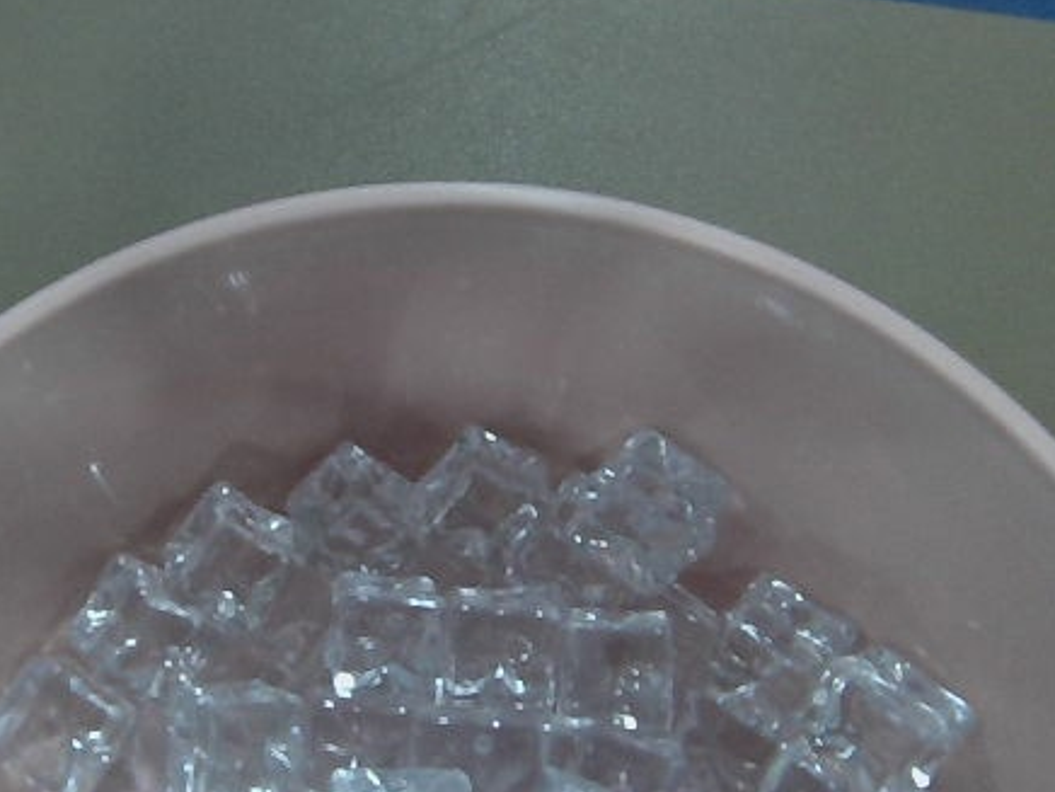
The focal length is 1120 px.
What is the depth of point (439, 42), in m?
0.259
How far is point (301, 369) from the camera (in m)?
0.182
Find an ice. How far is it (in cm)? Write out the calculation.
Position in the image: (54, 730)
Edge pixels: (1, 695), (109, 765)
Apparent size = √((109 − 1)² + (765 − 695)²) = 129 px
True size ≈ 2.2 cm
Depth = focal length × true size ÷ apparent size = 1120 × 2.2 ÷ 129 = 19.1 cm
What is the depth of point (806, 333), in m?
0.153
